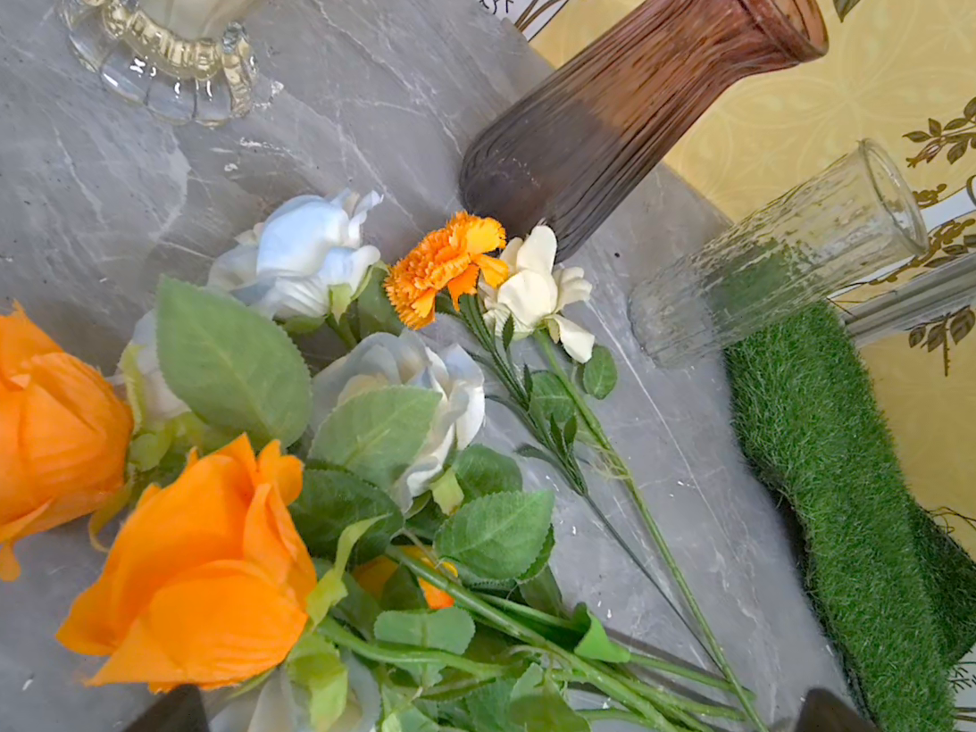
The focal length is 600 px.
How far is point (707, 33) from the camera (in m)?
0.30
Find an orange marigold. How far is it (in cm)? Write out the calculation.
Pixel: (447, 262)
Edge pixels: (429, 233), (463, 294)
Span in pixels = sqrt((463 - 429)^2 + (294 - 233)^2) = 70 px
True span ≈ 3.8 cm
Depth = focal length * true span / span in pixels = 600 * 3.8 / 70 = 32.6 cm
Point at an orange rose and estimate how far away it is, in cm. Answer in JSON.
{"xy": [1, 459], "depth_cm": 16.5}
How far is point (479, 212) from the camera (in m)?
0.42
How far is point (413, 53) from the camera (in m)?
0.45
